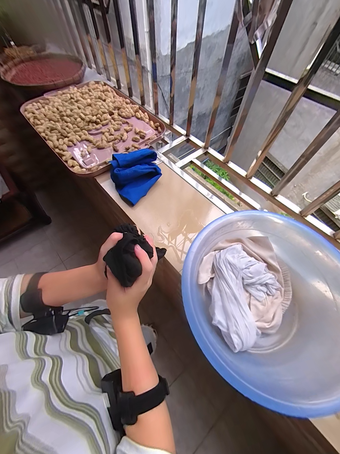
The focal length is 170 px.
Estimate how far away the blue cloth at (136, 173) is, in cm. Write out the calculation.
Opposite edges: (133, 151), (133, 205)
Real span ≈ 17.9 cm
Span in the image = 205 - 151 = 54 px
Depth = focal length * real span / span in the image = 170 * 17.9 / 54 = 56.4 cm
